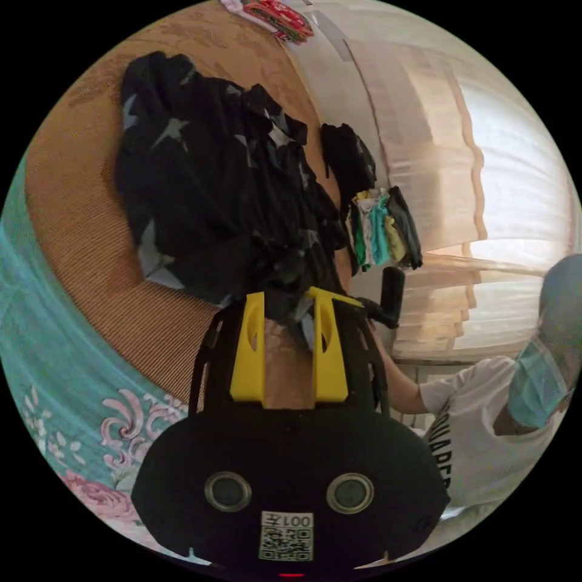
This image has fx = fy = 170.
Seen from the camera, the spot at pixel (174,318) lies at a depth of 6.0 inches.
From where the picture was taken, the spot at pixel (325,195) is about 17.7 inches away.
The spot at pixel (299,404) and the spot at pixel (284,142) are 23.3 inches apart.
The scene depth at the spot at pixel (423,230) is 33.9 inches.
